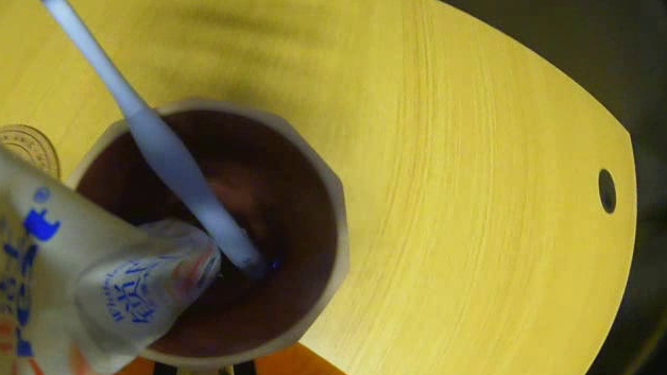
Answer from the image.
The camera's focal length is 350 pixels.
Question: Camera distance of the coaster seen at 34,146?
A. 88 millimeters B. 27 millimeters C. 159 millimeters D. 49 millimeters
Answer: C. 159 millimeters

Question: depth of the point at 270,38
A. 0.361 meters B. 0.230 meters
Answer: B. 0.230 meters

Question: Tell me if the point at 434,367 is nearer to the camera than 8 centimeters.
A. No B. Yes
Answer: A. No

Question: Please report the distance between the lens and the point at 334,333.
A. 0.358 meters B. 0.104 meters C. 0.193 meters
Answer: C. 0.193 meters

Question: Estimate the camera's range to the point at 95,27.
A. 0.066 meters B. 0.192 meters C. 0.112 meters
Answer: B. 0.192 meters

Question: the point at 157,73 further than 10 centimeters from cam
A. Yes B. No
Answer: A. Yes

